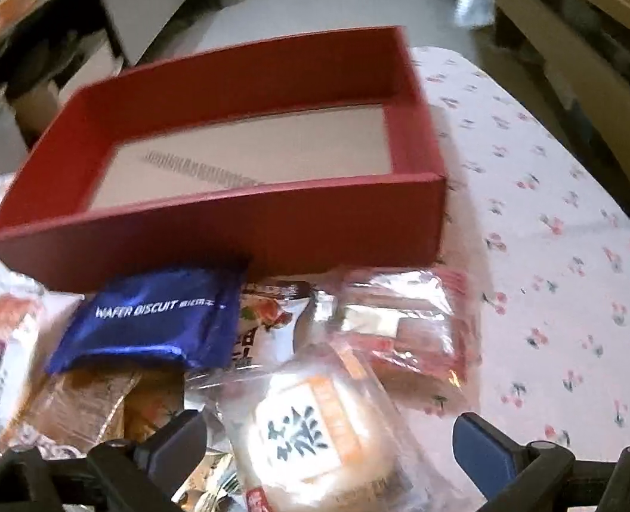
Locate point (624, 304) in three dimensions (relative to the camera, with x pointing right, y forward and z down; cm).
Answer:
(18.0, 21.2, 2.2)

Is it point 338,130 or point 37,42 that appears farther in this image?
point 37,42

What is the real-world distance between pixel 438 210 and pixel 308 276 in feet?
0.271

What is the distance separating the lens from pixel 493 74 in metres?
0.661

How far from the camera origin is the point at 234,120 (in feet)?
1.211

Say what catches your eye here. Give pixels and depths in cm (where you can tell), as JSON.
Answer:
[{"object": "clear red-printed pack", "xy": [408, 324]}, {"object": "wrapped round bun", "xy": [313, 432], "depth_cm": 14.2}, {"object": "empty red box", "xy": [265, 223], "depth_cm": 22.4}, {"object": "cloth", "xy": [593, 318], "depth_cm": 21.0}, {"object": "blue wafer biscuit pack", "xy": [152, 324], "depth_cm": 20.1}]

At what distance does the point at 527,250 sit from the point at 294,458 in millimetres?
187

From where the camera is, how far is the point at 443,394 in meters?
0.199

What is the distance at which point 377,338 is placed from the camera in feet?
0.650

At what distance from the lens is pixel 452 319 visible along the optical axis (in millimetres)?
195

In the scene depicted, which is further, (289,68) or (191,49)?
(191,49)

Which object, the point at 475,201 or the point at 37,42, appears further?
the point at 37,42

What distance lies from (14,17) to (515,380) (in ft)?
2.790

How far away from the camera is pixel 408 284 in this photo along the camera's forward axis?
0.212 metres

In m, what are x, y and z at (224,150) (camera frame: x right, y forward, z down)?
(-0.071, 0.342, -0.085)

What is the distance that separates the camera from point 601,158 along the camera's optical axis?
469mm

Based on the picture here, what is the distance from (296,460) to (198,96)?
31.9 cm

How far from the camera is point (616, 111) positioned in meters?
0.291
